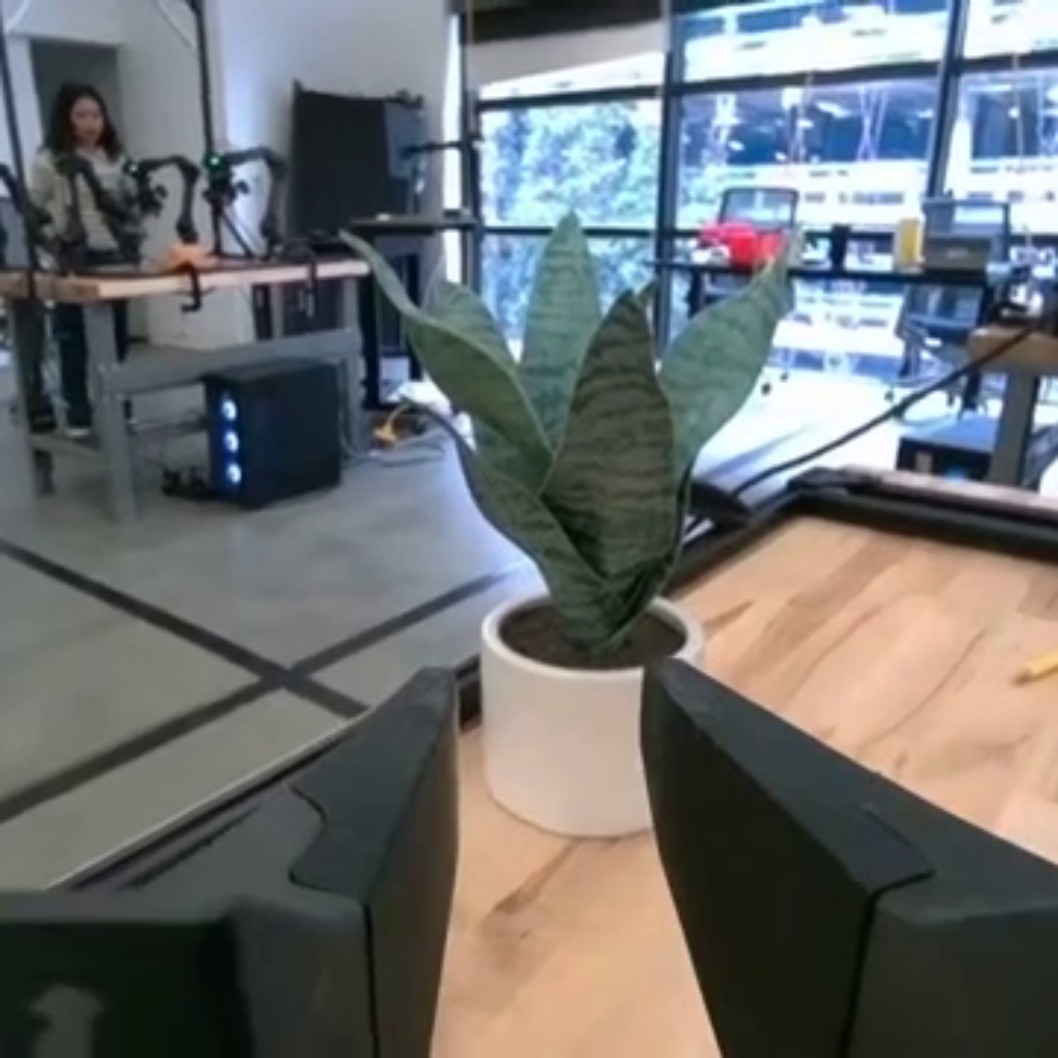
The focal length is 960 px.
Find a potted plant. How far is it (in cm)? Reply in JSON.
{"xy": [595, 415], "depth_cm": 31.5}
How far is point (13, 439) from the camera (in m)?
4.622
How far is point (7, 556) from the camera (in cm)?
318.9
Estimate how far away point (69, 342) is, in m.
3.632
